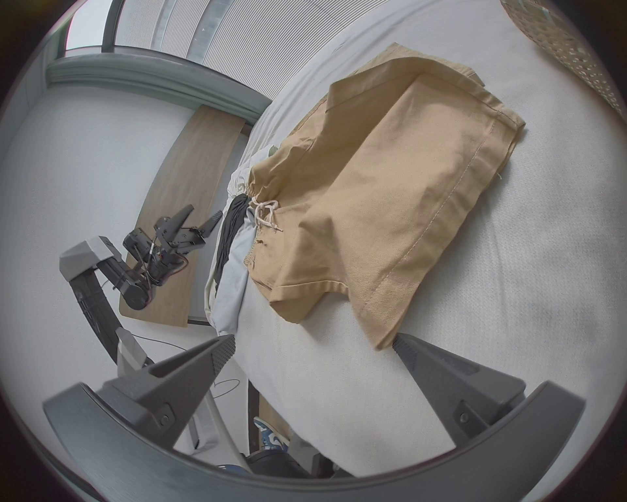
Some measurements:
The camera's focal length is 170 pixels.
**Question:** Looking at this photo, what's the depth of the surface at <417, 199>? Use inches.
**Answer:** Estimated at 3.2 inches.

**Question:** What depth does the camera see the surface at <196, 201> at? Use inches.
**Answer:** Looks like 33.4 inches.

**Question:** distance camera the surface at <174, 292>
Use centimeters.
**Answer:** Roughly 71.4 centimeters from the viewpoint.

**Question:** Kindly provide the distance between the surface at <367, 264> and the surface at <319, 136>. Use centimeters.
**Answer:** approx 16.3 centimeters

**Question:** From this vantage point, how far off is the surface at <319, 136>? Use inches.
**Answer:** Roughly 6.8 inches from the viewpoint.

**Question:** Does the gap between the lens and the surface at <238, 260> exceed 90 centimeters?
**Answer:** No

